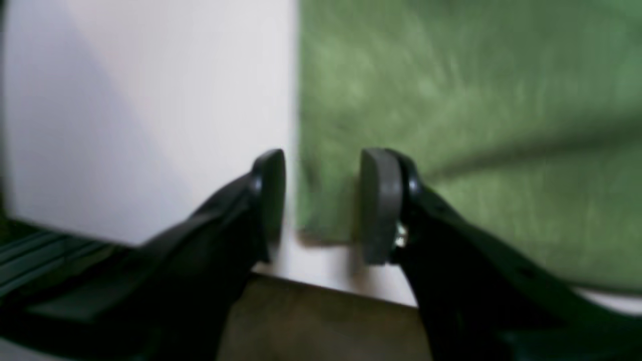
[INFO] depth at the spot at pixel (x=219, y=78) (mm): 138
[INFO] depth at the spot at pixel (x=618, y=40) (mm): 108
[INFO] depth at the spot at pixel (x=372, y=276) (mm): 153
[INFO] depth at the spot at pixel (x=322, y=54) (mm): 126
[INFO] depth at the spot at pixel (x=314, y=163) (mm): 142
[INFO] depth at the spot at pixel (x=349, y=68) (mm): 128
